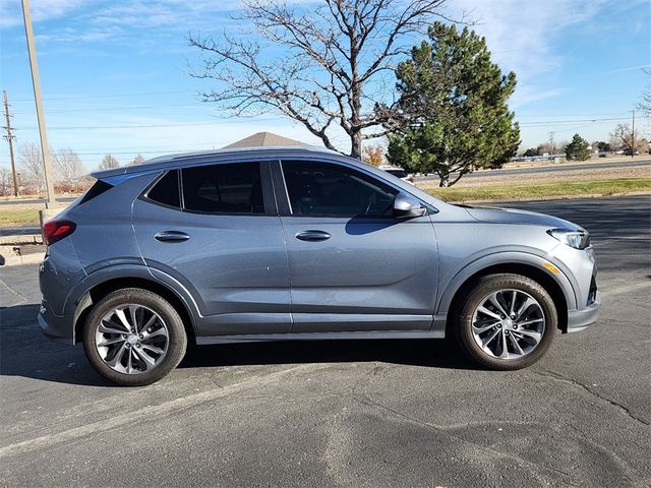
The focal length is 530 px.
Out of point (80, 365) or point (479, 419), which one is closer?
point (479, 419)

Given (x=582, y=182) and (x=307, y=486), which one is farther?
(x=582, y=182)

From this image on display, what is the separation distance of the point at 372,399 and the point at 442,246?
1.24 metres

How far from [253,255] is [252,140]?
38.9ft

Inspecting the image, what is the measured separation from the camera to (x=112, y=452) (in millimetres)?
3150

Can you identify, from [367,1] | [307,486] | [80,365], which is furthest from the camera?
[367,1]

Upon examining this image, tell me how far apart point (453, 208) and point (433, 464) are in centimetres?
199

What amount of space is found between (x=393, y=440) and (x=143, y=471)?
1437 millimetres

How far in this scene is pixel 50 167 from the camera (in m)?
12.7

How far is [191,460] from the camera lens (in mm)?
3035

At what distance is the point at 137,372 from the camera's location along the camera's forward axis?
411cm

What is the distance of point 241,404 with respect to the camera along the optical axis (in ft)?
12.3

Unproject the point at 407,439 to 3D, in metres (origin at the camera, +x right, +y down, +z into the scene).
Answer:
(0.49, 1.17, 3.14)

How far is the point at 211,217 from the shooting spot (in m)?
4.06

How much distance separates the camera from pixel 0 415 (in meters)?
3.74

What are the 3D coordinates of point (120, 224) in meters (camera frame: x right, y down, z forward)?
(-1.57, -0.15, 4.04)

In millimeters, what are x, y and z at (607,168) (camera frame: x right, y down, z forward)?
(27063, -7265, 50438)

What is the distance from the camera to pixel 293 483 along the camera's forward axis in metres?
2.75

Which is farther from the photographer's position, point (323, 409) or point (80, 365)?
point (80, 365)

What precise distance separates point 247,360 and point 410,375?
145cm

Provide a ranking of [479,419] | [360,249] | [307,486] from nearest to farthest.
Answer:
1. [307,486]
2. [479,419]
3. [360,249]

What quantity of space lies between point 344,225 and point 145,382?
1984mm

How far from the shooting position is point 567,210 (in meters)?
15.1
